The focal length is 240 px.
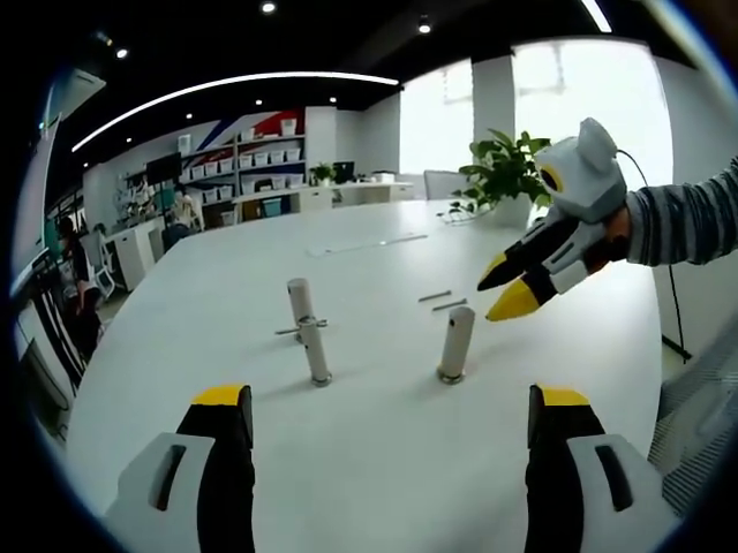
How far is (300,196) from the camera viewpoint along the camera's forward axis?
266.8 cm

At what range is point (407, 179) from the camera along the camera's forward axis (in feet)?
13.43

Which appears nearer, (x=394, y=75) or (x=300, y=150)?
(x=394, y=75)

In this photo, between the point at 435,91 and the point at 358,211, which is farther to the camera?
the point at 435,91

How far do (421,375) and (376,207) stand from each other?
3.186ft

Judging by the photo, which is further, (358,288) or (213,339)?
(358,288)

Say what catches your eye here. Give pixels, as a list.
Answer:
- ceiling light strip (254, 76)
- window (554, 82)

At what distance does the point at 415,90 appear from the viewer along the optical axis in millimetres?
3477

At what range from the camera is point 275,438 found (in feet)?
0.45

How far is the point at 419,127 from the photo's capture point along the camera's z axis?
3.69m

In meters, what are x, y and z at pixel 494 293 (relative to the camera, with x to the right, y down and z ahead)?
(0.162, 0.015, 0.335)

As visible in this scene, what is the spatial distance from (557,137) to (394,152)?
10.935 ft

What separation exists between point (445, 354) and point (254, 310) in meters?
0.25

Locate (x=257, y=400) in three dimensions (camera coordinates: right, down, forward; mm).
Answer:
(-105, 97, 166)

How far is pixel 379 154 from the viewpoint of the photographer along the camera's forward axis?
4.90 metres

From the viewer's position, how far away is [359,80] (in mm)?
3819

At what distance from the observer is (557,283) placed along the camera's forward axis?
0.17 m

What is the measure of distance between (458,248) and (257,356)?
454 mm
